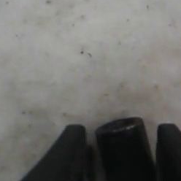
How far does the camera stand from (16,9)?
0.127m

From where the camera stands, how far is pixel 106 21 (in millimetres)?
128

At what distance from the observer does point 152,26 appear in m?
0.128

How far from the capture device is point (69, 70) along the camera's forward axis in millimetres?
129

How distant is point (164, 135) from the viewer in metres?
0.106

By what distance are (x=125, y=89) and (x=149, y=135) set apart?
0.019 meters

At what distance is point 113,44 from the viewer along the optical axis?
0.129 meters

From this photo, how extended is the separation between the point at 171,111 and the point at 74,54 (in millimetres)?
41

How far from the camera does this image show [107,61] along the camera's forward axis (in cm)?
12.9

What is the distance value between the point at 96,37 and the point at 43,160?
5.2cm

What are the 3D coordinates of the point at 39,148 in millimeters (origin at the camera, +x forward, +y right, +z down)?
(131, -18, 20)

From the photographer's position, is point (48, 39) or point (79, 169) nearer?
point (79, 169)

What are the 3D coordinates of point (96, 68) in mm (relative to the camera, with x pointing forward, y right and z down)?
(129, 2, -8)

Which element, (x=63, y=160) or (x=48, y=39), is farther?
(x=48, y=39)

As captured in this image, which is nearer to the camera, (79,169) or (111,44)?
(79,169)

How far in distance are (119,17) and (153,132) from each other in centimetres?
4.4

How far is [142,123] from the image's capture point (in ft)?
0.386

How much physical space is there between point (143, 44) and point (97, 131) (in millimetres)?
35

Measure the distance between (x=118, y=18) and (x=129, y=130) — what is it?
4.1 centimetres

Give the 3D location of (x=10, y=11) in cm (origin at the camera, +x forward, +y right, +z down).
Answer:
(12.8, -2.8, -2.8)

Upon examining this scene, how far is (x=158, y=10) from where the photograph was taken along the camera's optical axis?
5.04 inches
